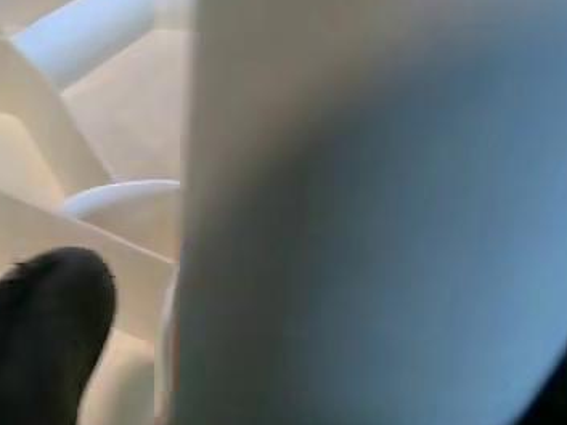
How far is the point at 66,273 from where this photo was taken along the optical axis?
0.08 m

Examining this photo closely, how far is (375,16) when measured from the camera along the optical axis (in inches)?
1.72

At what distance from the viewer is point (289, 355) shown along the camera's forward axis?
54 mm

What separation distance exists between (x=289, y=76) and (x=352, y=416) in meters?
0.03

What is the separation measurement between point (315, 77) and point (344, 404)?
0.03 m

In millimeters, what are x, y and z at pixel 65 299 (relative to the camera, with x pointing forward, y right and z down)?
(79, -27, 11)

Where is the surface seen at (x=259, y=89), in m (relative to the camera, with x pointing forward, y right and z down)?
(0.049, -0.002, -0.009)

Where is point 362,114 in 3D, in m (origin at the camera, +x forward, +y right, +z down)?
(0.048, 0.006, -0.007)

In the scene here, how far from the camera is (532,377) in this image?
0.203 feet

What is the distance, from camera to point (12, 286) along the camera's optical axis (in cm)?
7.6

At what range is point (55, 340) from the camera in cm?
7.3

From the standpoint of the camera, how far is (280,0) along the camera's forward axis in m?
0.04

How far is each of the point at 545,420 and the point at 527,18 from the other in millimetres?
38

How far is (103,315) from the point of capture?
0.09 m

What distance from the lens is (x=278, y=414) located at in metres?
0.06

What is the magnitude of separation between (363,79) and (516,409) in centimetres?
3.6
